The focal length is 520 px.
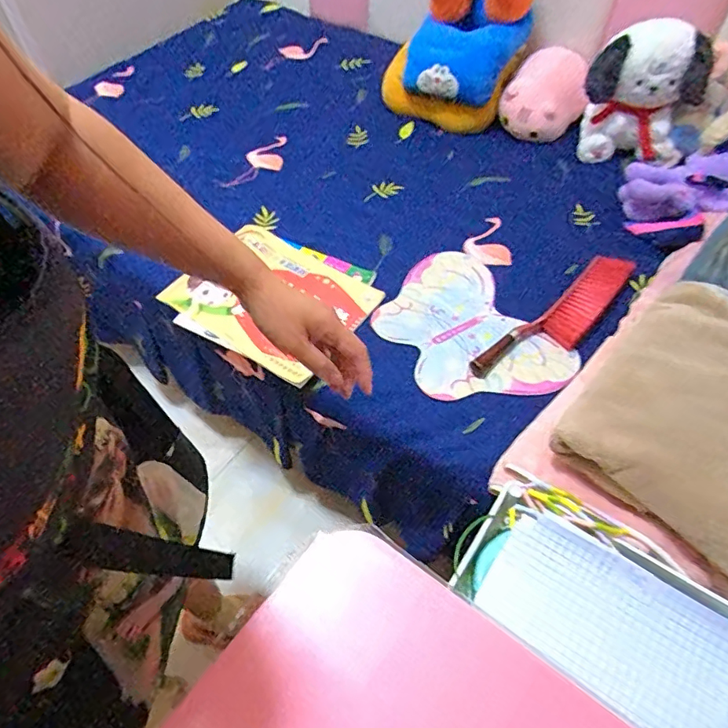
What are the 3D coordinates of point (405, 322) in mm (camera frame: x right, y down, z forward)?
(79, -77, 981)

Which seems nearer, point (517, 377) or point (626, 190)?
point (517, 377)

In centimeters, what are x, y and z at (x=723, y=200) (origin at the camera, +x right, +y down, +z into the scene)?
(72.4, -32.6, 104.9)

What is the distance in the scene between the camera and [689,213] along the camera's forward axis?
1.05m

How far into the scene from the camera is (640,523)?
2.158 ft

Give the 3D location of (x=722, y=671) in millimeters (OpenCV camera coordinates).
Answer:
(361, 310, 503)

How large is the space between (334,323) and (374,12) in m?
1.58

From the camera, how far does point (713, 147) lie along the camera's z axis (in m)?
1.15

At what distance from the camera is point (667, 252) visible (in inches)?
41.44

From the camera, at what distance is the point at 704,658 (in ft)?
1.68

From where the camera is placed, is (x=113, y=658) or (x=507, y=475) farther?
(x=507, y=475)

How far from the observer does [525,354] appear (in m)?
0.90

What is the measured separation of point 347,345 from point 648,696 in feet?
1.55

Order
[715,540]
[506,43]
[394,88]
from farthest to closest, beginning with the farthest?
1. [394,88]
2. [506,43]
3. [715,540]

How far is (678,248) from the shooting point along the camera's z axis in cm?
103.6

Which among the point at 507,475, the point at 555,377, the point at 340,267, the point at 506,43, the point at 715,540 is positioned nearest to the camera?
the point at 715,540

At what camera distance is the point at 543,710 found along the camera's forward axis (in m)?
0.40

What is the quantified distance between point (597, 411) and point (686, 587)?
22.7cm

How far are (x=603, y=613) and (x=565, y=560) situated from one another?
6.5 cm

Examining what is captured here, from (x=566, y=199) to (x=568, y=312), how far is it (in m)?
0.41

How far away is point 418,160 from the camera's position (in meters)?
1.39

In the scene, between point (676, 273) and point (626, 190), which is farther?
point (626, 190)

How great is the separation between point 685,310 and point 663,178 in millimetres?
461
